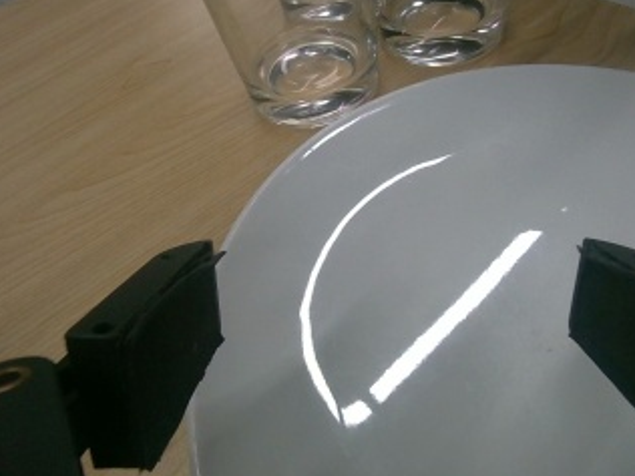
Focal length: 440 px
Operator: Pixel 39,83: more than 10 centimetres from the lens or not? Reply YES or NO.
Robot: YES.
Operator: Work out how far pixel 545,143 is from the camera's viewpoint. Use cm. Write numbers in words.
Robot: Sixteen centimetres.
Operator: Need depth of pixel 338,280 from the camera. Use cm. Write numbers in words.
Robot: Fifteen centimetres.
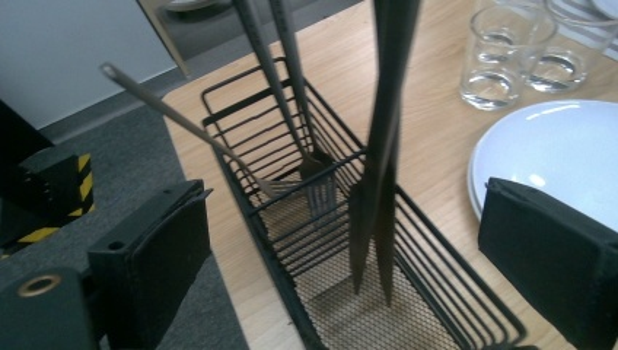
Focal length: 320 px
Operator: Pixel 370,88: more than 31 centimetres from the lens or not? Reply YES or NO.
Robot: YES.
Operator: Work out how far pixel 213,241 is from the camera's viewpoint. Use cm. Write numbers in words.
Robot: Thirty-two centimetres.
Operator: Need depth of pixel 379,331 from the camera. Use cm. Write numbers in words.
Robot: Twenty-four centimetres.
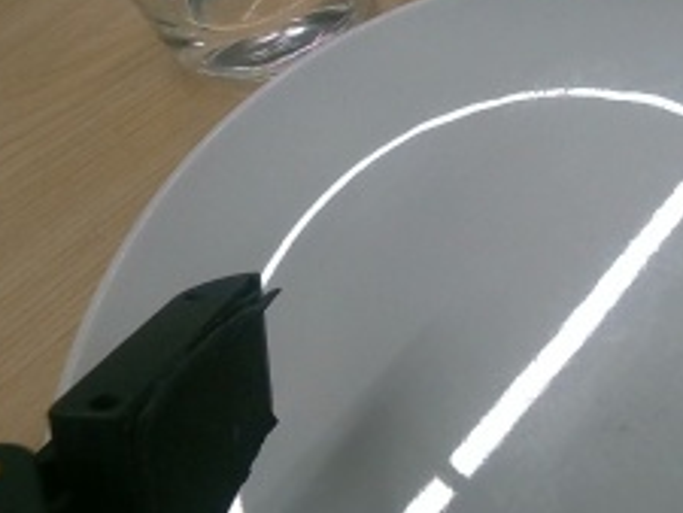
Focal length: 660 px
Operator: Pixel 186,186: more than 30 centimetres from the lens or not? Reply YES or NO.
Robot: NO.
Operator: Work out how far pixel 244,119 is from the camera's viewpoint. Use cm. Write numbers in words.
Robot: Fifteen centimetres.
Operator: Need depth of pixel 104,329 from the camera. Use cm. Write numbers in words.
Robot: Thirteen centimetres.
